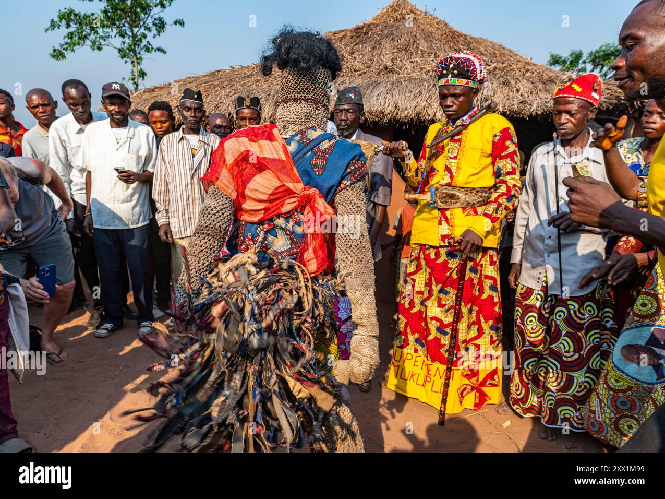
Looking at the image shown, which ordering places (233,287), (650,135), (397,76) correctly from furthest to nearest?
(397,76) → (650,135) → (233,287)

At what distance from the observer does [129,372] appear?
13.9 feet

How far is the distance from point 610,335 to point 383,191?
2.34m

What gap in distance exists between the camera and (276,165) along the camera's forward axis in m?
1.89

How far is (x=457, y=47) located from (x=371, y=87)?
2530mm

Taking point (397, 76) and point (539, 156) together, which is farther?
point (397, 76)

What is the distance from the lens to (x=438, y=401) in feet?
11.8

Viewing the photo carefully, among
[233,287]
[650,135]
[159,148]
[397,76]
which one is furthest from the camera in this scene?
[397,76]

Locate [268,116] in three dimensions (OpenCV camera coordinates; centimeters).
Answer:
(-117, -243, 790)

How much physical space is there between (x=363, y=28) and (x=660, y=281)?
7.79 m

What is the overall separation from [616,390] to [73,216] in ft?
18.8

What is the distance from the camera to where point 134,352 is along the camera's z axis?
468 centimetres

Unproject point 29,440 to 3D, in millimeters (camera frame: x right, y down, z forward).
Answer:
(-2235, 1410, 3194)

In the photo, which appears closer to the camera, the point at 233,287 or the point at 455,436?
the point at 233,287

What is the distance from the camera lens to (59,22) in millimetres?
14882

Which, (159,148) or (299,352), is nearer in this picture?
(299,352)

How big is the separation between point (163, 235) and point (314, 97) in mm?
3310

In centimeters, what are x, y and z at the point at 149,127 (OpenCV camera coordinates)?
(-216, -143, 510)

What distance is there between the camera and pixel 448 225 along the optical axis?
334 centimetres

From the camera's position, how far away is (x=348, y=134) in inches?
187

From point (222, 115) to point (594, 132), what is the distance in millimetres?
5153

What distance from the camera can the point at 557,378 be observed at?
3.26 meters

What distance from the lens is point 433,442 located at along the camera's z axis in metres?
3.21
